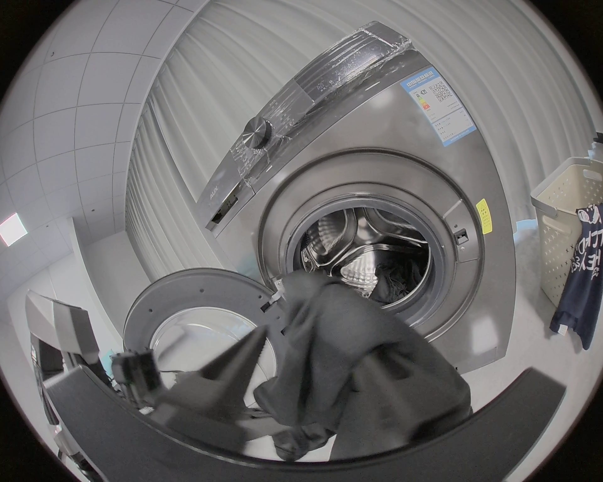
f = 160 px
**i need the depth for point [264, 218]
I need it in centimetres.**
33.0 cm

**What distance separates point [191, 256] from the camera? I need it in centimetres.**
141.7 cm

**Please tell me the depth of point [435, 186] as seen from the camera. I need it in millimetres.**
189 mm

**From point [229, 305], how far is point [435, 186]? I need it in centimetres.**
43.5 cm

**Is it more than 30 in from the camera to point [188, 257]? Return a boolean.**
True

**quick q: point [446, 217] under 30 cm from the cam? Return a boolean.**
True

